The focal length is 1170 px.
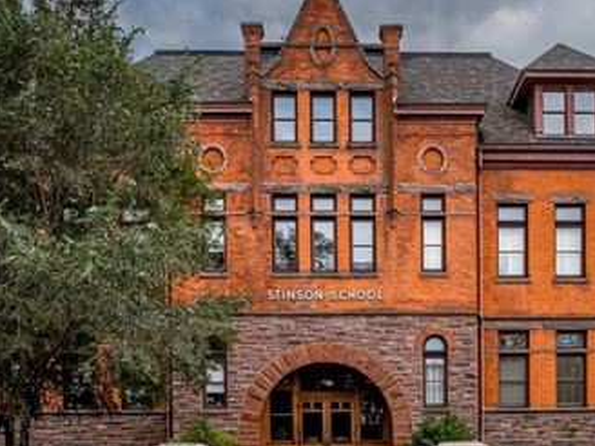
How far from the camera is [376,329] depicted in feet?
112

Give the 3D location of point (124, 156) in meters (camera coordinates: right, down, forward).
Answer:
(-3.59, -1.37, 24.24)

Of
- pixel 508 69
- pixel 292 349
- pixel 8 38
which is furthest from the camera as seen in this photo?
pixel 508 69

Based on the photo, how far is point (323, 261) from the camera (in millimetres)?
34520

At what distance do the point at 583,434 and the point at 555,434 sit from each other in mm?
824

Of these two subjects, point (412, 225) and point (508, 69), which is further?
point (508, 69)

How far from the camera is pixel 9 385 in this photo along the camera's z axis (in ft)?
76.6

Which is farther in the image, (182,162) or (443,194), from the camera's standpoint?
(443,194)

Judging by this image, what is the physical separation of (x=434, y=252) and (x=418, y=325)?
2217 mm

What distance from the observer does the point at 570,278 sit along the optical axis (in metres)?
35.2

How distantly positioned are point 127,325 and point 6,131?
464 cm

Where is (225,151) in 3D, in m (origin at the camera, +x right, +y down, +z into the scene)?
(-2.12, -2.12, 34.54)

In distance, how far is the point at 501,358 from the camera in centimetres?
3532

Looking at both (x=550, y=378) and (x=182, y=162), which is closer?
(x=182, y=162)

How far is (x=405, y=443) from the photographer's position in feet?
110

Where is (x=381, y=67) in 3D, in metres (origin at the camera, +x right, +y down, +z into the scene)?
(2.54, -4.67, 35.06)

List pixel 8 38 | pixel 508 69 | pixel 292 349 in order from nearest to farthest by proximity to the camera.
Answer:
pixel 8 38
pixel 292 349
pixel 508 69

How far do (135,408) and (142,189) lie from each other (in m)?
11.9

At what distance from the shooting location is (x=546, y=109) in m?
35.9

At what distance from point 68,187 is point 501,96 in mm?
18838

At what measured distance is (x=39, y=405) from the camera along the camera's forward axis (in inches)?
990

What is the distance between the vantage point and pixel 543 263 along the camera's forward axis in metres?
35.3

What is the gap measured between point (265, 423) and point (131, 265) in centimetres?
1462
